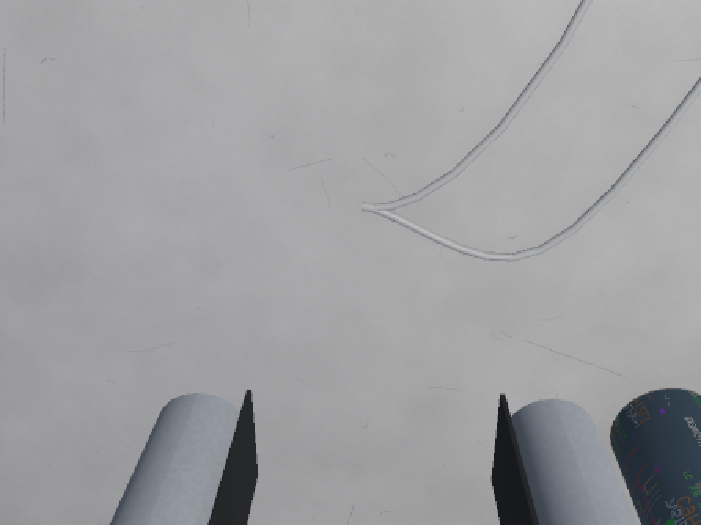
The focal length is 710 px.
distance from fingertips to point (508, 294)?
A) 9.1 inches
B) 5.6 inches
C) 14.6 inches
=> A
